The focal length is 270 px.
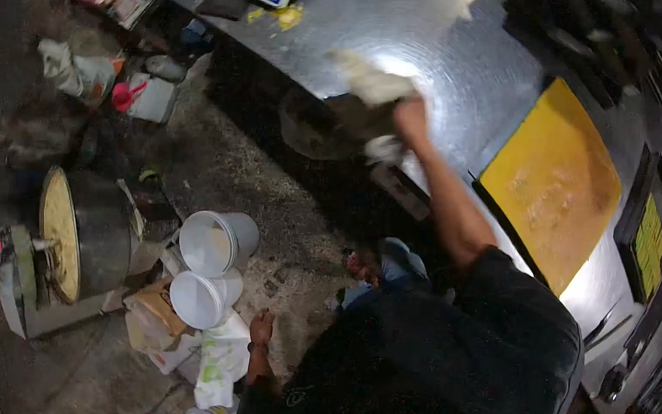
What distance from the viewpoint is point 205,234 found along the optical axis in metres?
1.15

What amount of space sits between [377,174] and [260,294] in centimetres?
91.3

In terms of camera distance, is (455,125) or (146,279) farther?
(146,279)

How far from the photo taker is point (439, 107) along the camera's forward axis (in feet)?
1.73

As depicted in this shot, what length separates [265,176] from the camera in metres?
1.38

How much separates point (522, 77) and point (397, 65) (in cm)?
34.0

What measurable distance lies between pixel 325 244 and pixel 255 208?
42.2cm

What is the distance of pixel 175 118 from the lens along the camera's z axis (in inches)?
54.44

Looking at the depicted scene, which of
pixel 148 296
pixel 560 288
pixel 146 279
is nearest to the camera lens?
pixel 560 288

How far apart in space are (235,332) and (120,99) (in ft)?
4.90

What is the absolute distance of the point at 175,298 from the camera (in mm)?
1082

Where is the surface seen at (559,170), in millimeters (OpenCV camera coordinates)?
(563, -86, 461)

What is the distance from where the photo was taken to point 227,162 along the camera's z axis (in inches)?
54.32

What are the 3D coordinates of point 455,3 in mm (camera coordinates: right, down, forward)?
(345, -558, 502)

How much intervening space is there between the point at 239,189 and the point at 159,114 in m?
0.73

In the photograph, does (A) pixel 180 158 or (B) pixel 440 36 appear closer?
(B) pixel 440 36

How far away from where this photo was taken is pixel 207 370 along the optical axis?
37.92 inches

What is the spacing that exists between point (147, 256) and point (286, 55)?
4.211ft

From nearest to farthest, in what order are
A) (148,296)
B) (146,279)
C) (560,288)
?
(560,288) < (148,296) < (146,279)

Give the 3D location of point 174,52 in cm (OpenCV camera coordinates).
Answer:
(-94.7, -92.9, 117.7)

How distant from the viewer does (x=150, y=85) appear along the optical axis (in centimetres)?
112.4

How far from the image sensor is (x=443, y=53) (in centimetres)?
51.9

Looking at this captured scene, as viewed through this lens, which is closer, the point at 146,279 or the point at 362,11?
the point at 362,11
